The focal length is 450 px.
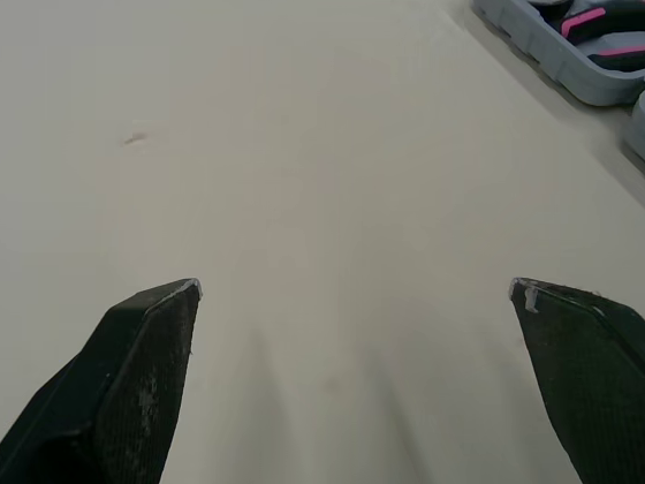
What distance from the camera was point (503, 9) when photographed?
238 mm

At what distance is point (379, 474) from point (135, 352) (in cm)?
8.9

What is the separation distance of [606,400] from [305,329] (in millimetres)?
94

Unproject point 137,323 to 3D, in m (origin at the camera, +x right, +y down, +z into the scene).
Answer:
(-0.029, 0.013, 0.070)

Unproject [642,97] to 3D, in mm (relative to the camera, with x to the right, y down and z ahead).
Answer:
(132, -60, 187)

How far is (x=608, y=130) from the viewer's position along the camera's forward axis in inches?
8.00

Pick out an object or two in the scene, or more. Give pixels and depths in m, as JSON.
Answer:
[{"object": "case", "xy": [566, 65], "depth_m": 0.210}]

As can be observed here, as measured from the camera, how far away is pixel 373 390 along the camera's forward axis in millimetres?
138

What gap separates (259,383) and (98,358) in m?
0.081

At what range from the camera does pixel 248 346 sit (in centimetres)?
14.4

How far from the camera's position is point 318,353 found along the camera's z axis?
0.474ft

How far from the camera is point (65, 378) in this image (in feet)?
0.195

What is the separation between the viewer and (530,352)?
93 millimetres

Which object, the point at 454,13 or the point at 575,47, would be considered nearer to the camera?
the point at 575,47

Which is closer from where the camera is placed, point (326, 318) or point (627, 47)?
point (326, 318)

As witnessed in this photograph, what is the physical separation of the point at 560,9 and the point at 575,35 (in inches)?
0.94

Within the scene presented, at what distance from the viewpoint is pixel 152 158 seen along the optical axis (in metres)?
0.195

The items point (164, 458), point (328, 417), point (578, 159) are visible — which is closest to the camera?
point (164, 458)
